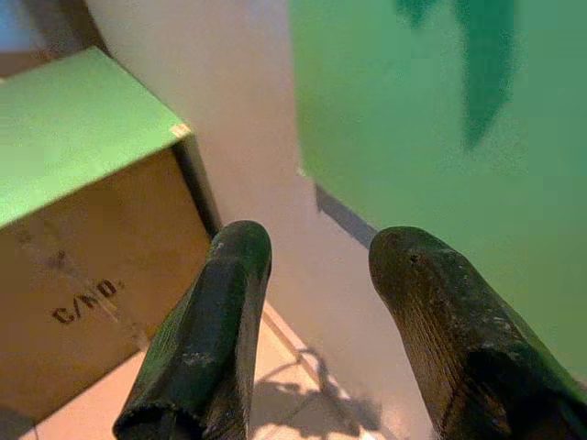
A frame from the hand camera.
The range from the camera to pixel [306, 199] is 35 centimetres.
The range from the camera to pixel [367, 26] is 17 centimetres.
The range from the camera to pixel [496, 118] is 14 centimetres.
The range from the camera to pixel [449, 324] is 6 centimetres.
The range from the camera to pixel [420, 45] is 15 centimetres.
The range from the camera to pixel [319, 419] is 77 centimetres.
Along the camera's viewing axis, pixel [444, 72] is 15 centimetres out.
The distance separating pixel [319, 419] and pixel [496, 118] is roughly 78 centimetres.
